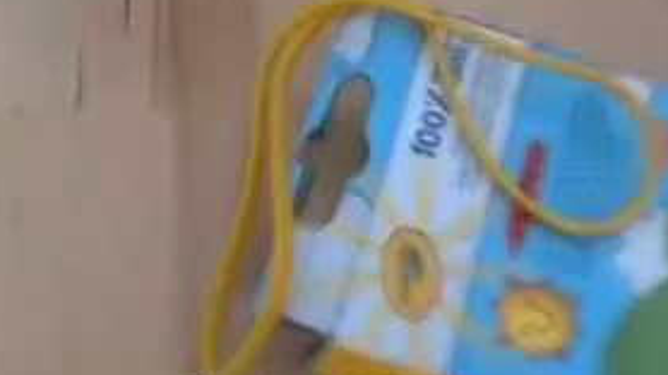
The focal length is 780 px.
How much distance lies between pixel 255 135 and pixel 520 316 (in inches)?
2.65

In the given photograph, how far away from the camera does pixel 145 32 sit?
7.05 inches

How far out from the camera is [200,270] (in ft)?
0.52

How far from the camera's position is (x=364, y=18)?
0.16 m

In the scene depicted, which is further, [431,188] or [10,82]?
[10,82]

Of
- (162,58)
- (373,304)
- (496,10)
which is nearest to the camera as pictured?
(373,304)

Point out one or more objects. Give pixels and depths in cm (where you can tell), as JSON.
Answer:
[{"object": "thin yellow rubber band", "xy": [277, 191]}, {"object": "flat green crayon box", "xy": [601, 270], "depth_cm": 14.5}]

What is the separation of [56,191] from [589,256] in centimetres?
10.5

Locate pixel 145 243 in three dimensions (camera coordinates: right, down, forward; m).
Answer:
(-0.039, 0.012, 0.158)

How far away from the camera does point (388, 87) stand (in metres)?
0.15

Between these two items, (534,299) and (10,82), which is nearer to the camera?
(534,299)

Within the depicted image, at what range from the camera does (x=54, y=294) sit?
0.15 m

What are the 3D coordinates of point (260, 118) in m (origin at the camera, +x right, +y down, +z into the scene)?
(-0.016, -0.014, 0.169)

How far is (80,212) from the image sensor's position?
0.518 feet

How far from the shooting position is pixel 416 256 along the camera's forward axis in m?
0.14

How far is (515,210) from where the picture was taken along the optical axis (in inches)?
5.80

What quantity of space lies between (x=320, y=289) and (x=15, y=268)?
0.211ft
